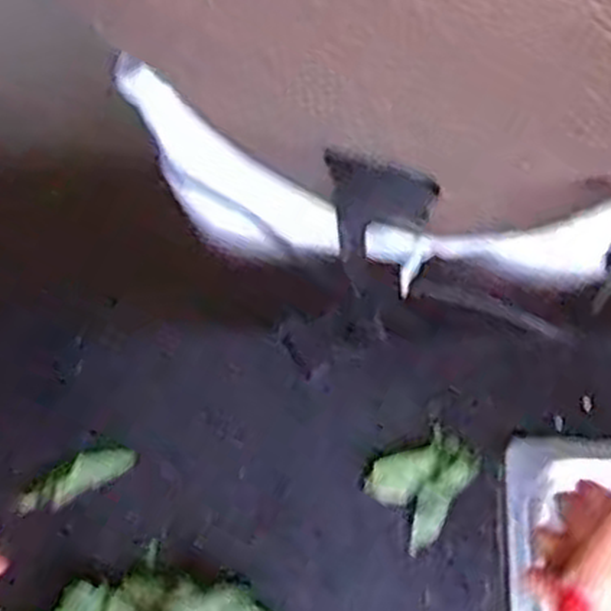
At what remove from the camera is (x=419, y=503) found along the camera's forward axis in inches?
20.65

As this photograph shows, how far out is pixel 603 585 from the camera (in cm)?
30.1

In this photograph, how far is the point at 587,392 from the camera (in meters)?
0.541

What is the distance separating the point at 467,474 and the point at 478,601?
0.217 feet

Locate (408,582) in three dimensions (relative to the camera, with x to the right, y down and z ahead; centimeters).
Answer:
(5.5, 15.0, 52.4)

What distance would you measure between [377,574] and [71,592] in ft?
0.539

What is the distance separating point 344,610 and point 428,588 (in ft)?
0.153

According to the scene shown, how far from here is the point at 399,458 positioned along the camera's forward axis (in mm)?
529

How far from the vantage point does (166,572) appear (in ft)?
1.694

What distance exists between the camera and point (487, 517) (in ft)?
1.736

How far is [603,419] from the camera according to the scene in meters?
0.534

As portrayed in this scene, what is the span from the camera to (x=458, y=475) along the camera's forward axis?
52.5 centimetres

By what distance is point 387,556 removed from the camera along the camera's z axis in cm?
53.0

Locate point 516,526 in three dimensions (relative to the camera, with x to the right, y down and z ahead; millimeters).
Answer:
(114, 119, 524)

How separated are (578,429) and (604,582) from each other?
0.243 m

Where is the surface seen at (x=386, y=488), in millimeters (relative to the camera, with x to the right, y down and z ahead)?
(44, 99, 524)
